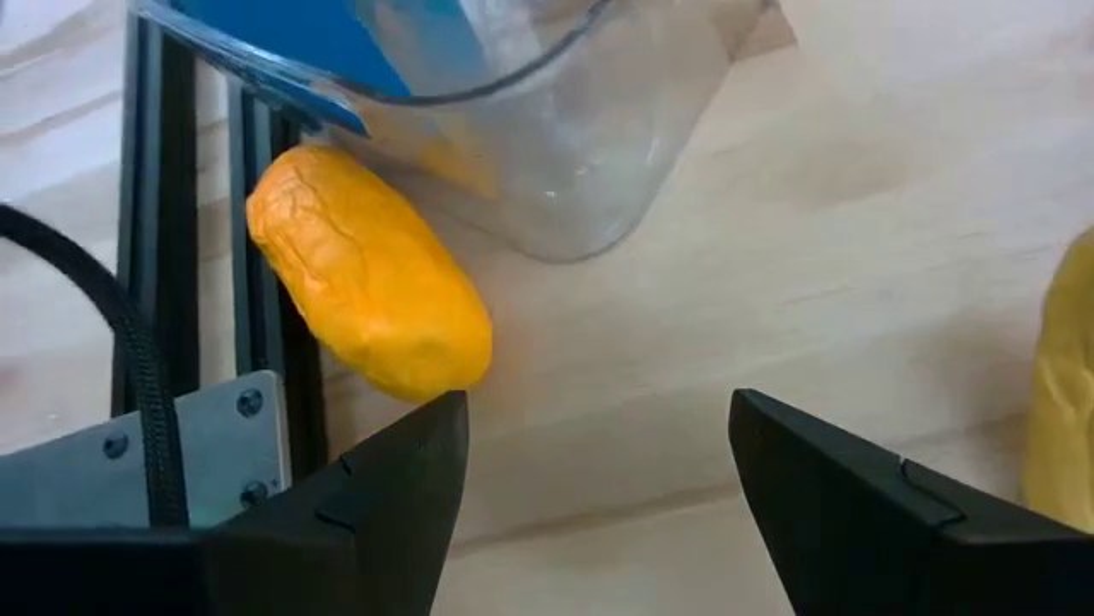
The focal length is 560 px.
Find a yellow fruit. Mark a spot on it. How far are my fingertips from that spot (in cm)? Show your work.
Where the fingertips would meet: pixel (602, 409), depth ≈ 11.0 cm
Yellow fruit: pixel (385, 298), depth ≈ 15.9 cm
Forward = object depth - fingertip depth = 15.9 - 11.0 = 4.9 cm
Right of the fingertips ≈ -5.8 cm
Down from the fingertips ≈ -2.3 cm
Distance = sqrt(forward^2 + right^2 + down^2) = sqrt(4.9^2 + (-5.8)^2 + (-2.3)^2) = 7.9 cm
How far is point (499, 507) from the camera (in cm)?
18.0
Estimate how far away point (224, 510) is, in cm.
17.2
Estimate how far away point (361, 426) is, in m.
0.20
